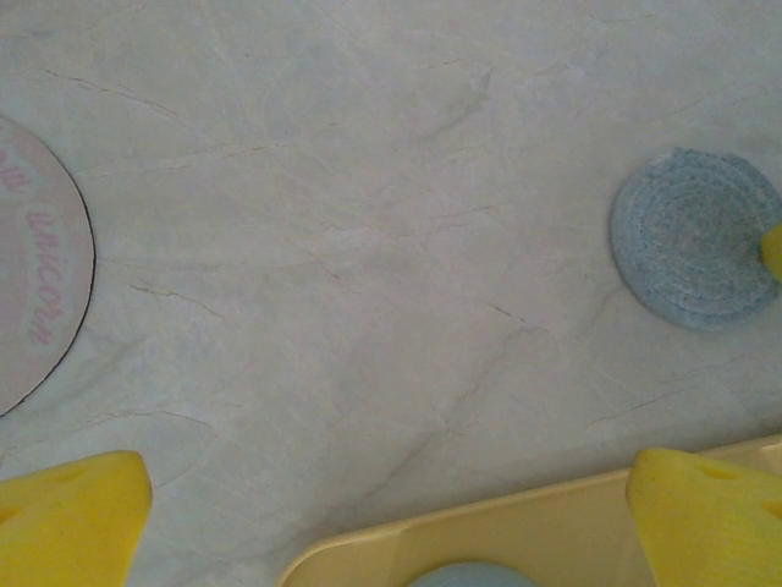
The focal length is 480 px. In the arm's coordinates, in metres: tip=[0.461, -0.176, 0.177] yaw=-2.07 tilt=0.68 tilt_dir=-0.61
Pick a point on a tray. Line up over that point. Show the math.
Tray: pixel (526, 538)
Where the gripper would land: (357, 432)
Offset right in the picture: about 0.084 m
Offset up in the picture: about -0.051 m
Picture right, in the arm's axes = (cos(yaw), sin(yaw)) = (cos(-2.07), sin(-2.07)) = (-0.479, -0.878)
Picture up, in the arm's axes = (-sin(yaw), cos(yaw)) = (0.878, -0.479)
Move = offset right * picture right + offset up * picture up = 0.084 * (-0.479, -0.878) + (-0.051) * (0.878, -0.479) = (-0.085, -0.049) m
Goal = tip + move = (0.461, -0.176) + (-0.085, -0.049) = (0.376, -0.225) m
Distance to move = sqrt((-0.085)^2 + (-0.049)^2) = 0.098 m
Already lined up (within 0.02 m)? 0.098 >= 0.02, so no
